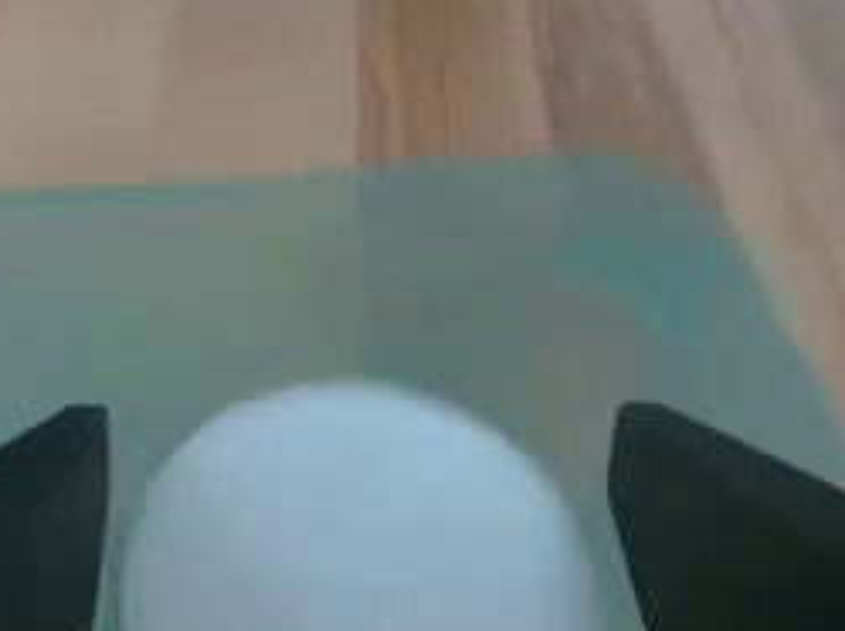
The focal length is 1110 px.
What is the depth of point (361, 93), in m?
0.25
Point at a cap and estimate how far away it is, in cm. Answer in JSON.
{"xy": [351, 564], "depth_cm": 9.4}
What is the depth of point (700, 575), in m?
0.09
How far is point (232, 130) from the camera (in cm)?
24.1
